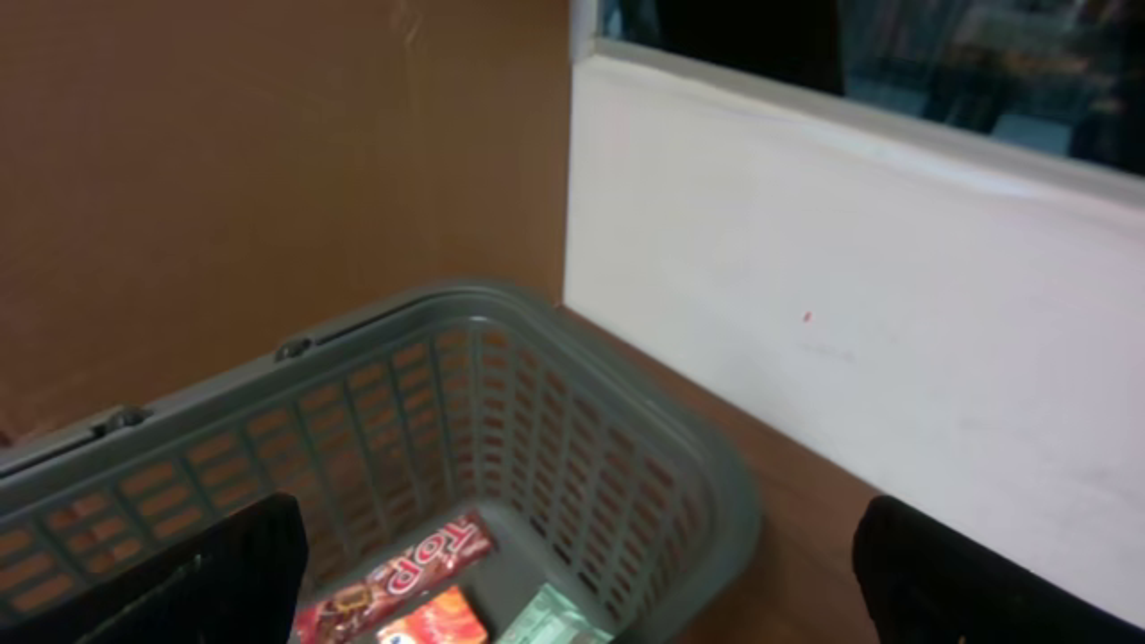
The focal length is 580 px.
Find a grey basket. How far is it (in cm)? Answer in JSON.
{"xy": [442, 405], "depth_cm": 50.2}
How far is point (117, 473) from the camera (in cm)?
33.8
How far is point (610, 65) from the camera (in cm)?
66.8
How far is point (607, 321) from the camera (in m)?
0.860
